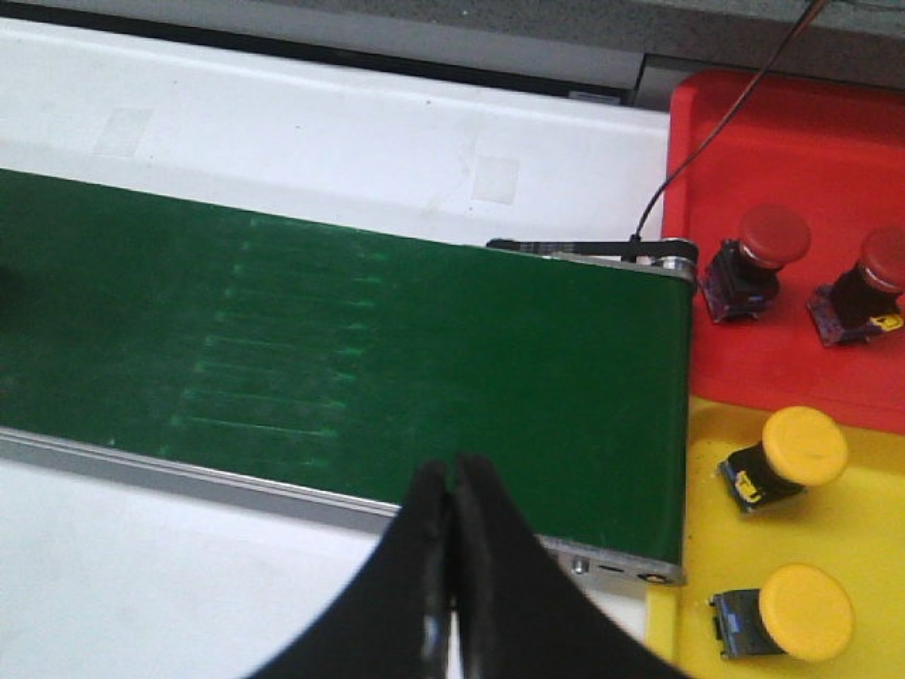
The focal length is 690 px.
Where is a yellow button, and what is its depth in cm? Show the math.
Pixel: (806, 607)
Endpoints: (777, 642), (837, 582)
Span in pixels = √((837 − 777)² + (642 − 582)²) = 85 px
True span ≈ 3.6 cm
Depth = focal length × true span ÷ span in pixels = 690 × 3.6 ÷ 85 = 29.2 cm
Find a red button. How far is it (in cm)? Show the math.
Pixel: (774, 234)
Endpoints: (745, 248), (803, 219)
Span in pixels = √((803 − 745)² + (248 − 219)²) = 65 px
True span ≈ 3.7 cm
Depth = focal length × true span ÷ span in pixels = 690 × 3.7 ÷ 65 = 39.3 cm
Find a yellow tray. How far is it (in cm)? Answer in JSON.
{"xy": [843, 526], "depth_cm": 37.4}
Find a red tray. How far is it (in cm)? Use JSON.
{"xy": [809, 147], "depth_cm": 49.9}
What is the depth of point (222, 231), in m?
0.385
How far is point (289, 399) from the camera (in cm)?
33.8
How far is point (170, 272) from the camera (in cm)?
37.4
